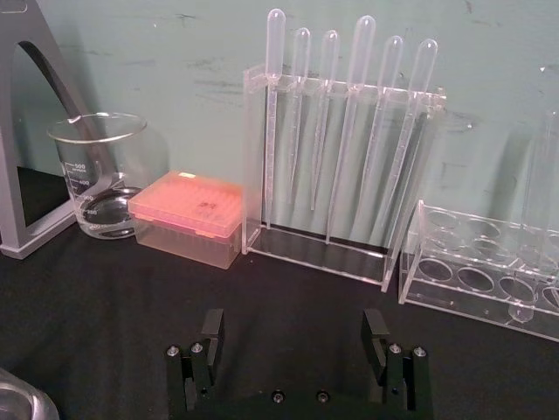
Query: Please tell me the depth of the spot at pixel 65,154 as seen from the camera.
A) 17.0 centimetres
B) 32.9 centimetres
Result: B
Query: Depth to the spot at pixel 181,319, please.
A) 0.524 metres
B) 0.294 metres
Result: B
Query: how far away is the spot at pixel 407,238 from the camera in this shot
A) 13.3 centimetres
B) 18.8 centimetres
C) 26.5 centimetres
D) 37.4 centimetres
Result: D
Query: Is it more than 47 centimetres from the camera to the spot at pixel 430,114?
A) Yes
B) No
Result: B
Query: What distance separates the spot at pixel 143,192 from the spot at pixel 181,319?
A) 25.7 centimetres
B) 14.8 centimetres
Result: B
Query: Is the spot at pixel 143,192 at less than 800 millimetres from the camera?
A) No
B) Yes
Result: B
